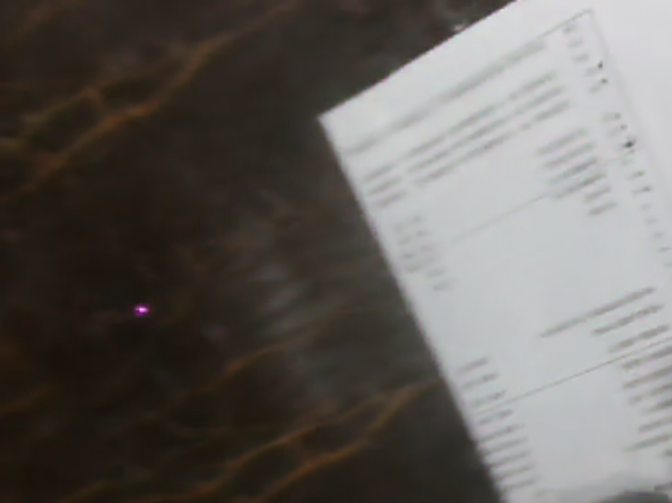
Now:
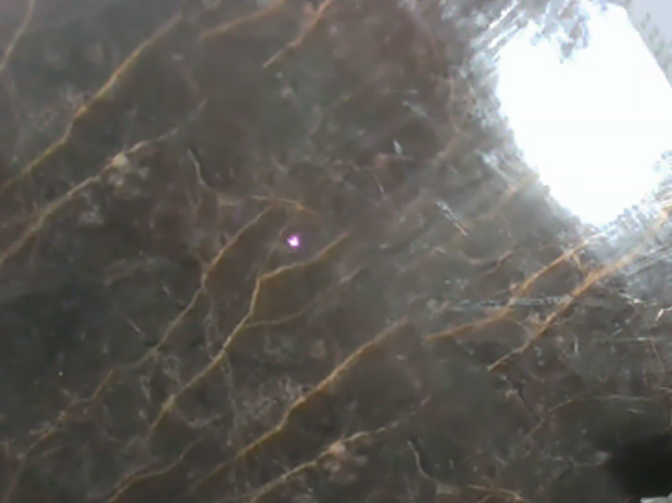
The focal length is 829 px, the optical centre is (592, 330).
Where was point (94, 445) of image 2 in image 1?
out of view
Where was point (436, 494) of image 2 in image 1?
out of view
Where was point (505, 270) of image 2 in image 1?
[214, 448]
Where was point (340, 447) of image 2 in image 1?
out of view
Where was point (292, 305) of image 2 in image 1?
out of view
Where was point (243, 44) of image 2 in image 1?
out of view
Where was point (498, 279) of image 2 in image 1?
[205, 456]
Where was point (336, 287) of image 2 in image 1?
[31, 440]
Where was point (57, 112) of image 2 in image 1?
out of view
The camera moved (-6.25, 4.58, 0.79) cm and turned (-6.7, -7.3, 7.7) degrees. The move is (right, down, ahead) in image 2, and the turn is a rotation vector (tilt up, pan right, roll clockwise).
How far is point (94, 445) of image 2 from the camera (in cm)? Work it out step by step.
Same point in image 1: out of view, so can't triangulate
Depth by eye ≈ 36.4 cm
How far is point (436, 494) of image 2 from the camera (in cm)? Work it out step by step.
Same point in image 1: out of view, so can't triangulate
Depth by eye ≈ 34.7 cm
